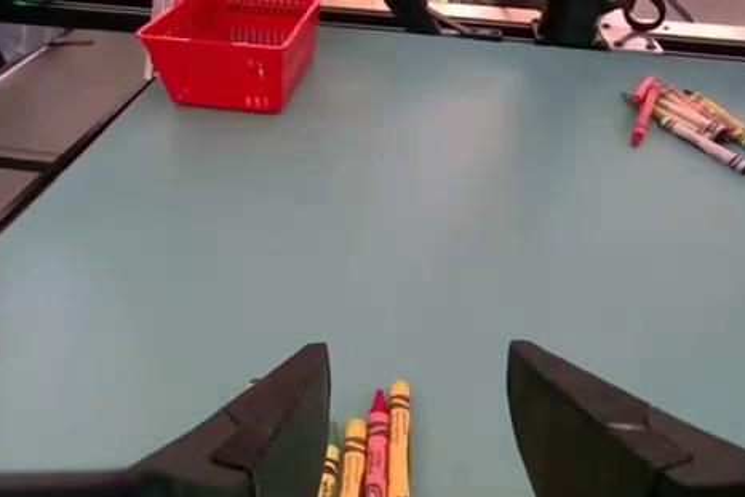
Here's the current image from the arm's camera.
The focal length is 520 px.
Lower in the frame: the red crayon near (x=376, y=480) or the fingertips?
The red crayon near (x=376, y=480).
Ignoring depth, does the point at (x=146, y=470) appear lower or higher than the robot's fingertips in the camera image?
Lower.
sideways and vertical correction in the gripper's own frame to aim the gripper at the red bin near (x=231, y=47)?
Left: 108 millimetres, up: 84 millimetres.
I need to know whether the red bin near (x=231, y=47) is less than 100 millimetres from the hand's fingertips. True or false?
False.
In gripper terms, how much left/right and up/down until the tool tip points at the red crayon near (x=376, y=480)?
Left: 8 millimetres, down: 78 millimetres.
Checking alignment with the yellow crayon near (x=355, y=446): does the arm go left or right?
Left.
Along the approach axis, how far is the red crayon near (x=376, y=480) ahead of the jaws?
56 millimetres.
